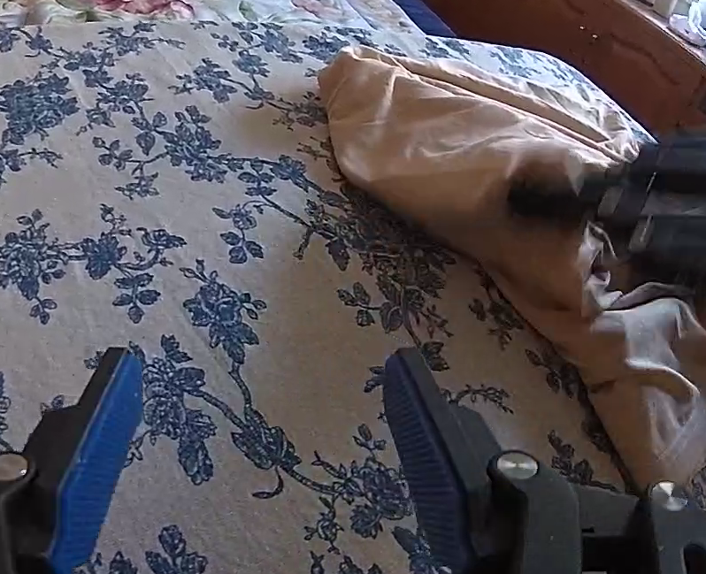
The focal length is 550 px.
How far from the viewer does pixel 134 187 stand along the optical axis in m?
0.236

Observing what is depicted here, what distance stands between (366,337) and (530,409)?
77mm

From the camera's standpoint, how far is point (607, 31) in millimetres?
1324

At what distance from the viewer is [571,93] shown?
1.435 ft

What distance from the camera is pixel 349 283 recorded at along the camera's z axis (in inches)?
9.28

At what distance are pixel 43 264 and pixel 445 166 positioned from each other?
0.188 metres

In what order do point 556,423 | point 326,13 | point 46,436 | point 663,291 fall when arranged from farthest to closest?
point 326,13
point 663,291
point 556,423
point 46,436

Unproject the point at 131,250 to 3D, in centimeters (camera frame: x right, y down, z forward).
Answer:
(-9.1, -1.4, 21.1)

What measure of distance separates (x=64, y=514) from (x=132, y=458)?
96 millimetres

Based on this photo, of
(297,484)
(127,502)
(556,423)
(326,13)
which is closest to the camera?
(127,502)

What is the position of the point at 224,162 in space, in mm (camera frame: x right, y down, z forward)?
(-65, -63, 266)

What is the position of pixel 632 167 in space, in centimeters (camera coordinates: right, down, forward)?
(13.4, -5.1, 23.0)

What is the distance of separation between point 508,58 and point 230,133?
1.102 feet

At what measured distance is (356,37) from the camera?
0.417 m

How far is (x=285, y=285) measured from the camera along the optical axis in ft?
0.738

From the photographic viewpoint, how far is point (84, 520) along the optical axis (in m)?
0.074

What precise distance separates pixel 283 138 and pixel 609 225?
0.585ft

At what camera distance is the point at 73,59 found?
292 mm

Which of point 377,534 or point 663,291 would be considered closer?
point 377,534

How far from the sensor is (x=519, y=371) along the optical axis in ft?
0.754

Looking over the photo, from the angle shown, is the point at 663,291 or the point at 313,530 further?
the point at 663,291

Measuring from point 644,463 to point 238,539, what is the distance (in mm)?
168

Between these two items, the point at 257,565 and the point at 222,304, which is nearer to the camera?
the point at 257,565
